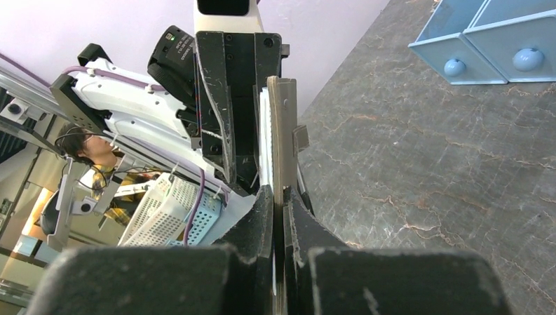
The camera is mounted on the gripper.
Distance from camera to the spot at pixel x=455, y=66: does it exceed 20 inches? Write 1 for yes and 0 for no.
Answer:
0
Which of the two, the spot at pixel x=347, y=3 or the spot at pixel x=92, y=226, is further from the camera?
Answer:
The spot at pixel x=92, y=226
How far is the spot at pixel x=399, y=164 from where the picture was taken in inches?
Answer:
About 14.2 inches
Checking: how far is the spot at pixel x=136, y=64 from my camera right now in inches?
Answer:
About 28.6 inches
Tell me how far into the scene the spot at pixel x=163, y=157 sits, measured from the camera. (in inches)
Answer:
About 33.3 inches
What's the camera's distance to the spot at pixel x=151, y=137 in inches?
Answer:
About 19.9 inches
